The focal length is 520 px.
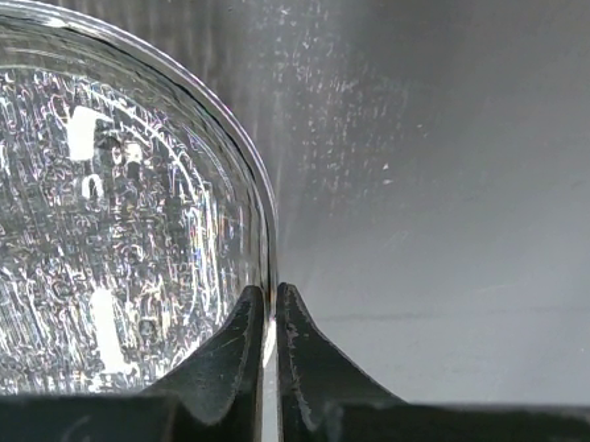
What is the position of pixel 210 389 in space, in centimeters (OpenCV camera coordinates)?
(-1.3, 2.5, 7.6)

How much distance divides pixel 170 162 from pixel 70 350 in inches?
3.11

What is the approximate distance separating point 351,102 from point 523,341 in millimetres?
133

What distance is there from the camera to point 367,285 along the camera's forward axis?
0.585ft

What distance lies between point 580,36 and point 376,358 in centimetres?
12.9

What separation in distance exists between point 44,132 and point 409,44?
9.5cm

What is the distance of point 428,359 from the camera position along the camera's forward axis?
0.207 m

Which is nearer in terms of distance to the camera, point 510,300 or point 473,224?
point 473,224

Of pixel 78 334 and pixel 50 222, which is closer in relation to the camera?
pixel 50 222

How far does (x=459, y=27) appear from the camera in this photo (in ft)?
0.432

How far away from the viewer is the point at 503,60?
0.456 ft

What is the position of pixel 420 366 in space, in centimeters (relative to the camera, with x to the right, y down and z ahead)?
(5.1, 5.9, 20.9)

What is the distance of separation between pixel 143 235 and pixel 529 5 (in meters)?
0.121

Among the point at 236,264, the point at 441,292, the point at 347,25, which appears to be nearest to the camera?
the point at 347,25

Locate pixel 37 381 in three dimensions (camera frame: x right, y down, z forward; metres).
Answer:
(-0.090, 0.056, 0.176)

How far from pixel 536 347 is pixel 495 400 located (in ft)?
0.115

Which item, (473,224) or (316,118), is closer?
(316,118)

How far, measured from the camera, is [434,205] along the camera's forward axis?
16.3 cm

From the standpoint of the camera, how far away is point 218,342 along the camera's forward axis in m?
0.099

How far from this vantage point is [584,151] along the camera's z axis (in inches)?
6.32

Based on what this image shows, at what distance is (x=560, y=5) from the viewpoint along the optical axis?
0.435ft

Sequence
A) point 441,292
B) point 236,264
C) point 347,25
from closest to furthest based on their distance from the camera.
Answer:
point 347,25 < point 236,264 < point 441,292

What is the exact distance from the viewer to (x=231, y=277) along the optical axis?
0.532 feet
